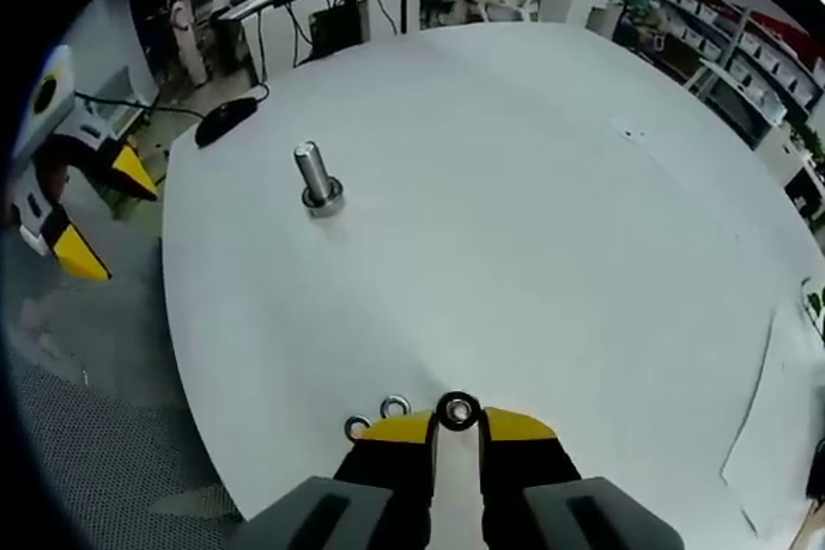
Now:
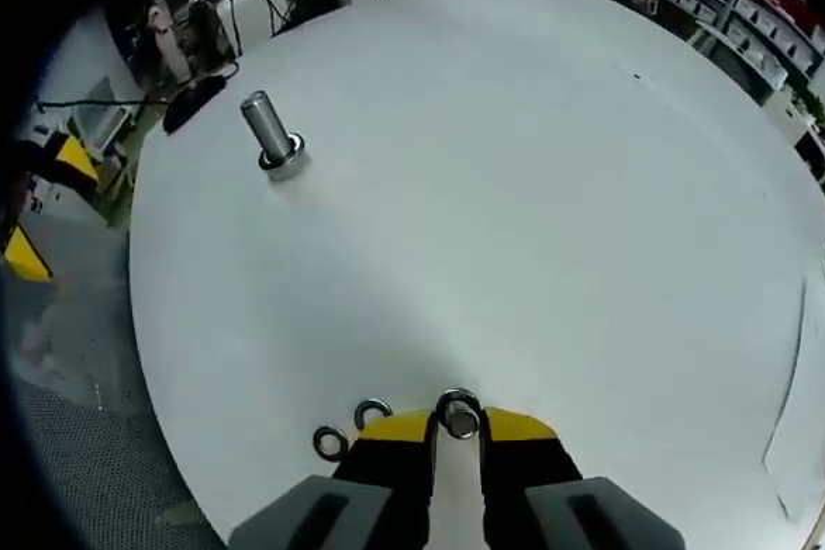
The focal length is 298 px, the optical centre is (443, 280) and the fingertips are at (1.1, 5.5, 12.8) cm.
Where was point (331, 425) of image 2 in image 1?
[359, 415]
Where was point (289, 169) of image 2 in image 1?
[328, 209]
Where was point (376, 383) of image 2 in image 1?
[394, 387]
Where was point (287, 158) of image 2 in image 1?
[328, 200]
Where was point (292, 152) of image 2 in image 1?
[332, 195]
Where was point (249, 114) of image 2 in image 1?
[301, 161]
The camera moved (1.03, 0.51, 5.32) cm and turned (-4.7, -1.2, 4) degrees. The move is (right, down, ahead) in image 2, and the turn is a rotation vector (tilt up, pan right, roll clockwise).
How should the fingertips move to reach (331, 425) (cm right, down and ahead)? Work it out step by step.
Same point in image 1: (359, 415)
Lens distortion: too large to triangulate
Depth ≈ 13.1 cm
Right of the camera ≈ -5.7 cm
Down from the camera ≈ 7.4 cm
From the fingertips = (right, down, depth) - fingertips = (-5.7, 7.4, 13.1) - (1.1, 5.5, 12.8) = (-6.8, 1.9, 0.3) cm
Between the fingers? no
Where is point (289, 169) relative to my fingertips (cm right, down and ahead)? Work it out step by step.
Same point in image 1: (328, 209)
Lens distortion: too large to triangulate
Depth ≈ 17.9 cm
Right of the camera ≈ -10.9 cm
Down from the camera ≈ -7.9 cm
From the fingertips = (right, down, depth) - fingertips = (-10.9, -7.9, 17.9) - (1.1, 5.5, 12.8) = (-12.0, -13.4, 5.1) cm
Between the fingers? no
